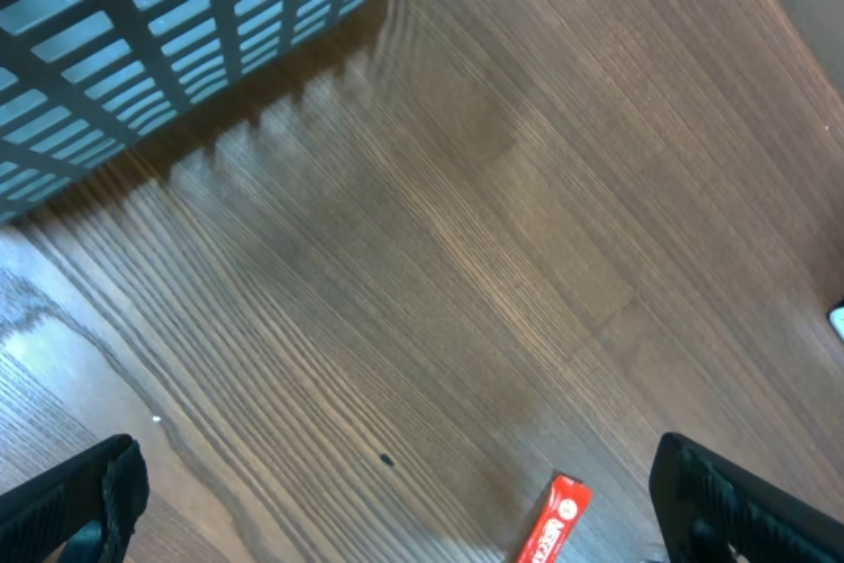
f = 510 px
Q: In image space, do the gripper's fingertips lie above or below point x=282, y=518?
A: above
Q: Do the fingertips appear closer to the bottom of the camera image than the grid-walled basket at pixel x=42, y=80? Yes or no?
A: yes
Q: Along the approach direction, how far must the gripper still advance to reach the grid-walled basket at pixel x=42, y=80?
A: 12.2 centimetres
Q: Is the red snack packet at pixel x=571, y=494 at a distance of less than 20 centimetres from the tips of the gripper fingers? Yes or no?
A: no
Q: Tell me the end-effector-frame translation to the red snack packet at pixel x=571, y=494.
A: right: 14.2 centimetres, down: 26.7 centimetres, forward: 22.7 centimetres
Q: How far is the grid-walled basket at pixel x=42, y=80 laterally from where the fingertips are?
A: left: 12.7 centimetres
